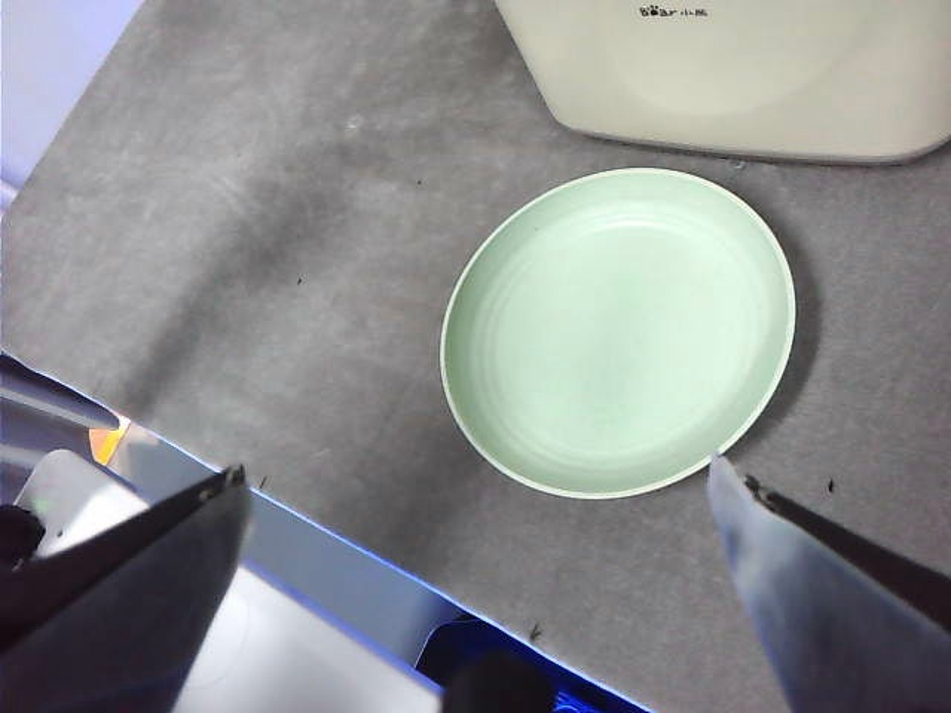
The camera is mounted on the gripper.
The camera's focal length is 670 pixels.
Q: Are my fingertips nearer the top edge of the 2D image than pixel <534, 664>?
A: yes
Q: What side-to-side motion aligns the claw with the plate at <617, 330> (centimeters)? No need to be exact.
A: 8 to the right
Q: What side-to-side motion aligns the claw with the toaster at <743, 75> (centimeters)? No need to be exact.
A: 12 to the right
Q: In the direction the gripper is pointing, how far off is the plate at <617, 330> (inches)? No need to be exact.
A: 10
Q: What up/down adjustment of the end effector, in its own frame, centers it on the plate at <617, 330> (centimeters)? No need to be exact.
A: 5 down
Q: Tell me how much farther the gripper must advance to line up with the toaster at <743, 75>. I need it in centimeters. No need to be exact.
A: 23
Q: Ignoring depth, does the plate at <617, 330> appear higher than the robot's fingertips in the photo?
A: yes
